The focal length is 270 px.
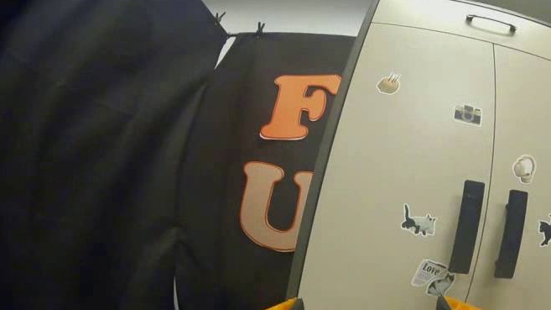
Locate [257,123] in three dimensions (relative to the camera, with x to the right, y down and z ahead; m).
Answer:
(-0.077, -0.136, 1.054)

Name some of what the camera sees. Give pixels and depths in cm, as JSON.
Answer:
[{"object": "beige cabinet", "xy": [383, 202], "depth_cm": 34.8}]

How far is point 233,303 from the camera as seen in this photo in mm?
909

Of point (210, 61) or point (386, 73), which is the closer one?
point (386, 73)

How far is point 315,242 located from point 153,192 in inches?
28.34

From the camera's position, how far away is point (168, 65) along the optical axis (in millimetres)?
891

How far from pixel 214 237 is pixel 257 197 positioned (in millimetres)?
248

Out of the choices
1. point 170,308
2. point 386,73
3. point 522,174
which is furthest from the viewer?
point 170,308

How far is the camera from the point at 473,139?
32.1cm

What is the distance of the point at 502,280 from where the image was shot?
23.7cm

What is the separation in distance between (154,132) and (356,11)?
1.132 m

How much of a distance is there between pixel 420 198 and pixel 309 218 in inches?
6.55

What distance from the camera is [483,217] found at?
0.916 ft

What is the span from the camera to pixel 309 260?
365 millimetres

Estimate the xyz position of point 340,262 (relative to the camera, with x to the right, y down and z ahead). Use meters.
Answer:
(0.083, 0.173, 0.344)

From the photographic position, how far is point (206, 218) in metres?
0.987

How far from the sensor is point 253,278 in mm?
921

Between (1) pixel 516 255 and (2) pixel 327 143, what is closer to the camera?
(1) pixel 516 255
